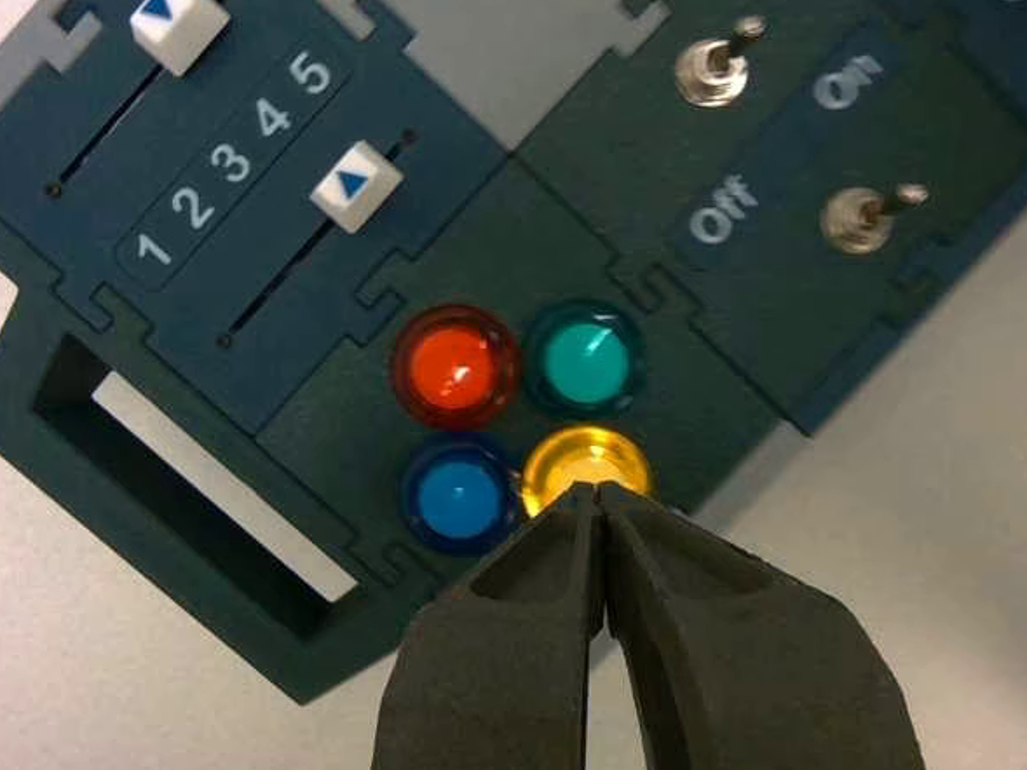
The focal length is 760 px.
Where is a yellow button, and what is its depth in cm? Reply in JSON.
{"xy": [586, 460], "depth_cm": 19.5}
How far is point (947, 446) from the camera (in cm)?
29.5
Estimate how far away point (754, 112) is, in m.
0.193
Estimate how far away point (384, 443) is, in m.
0.196
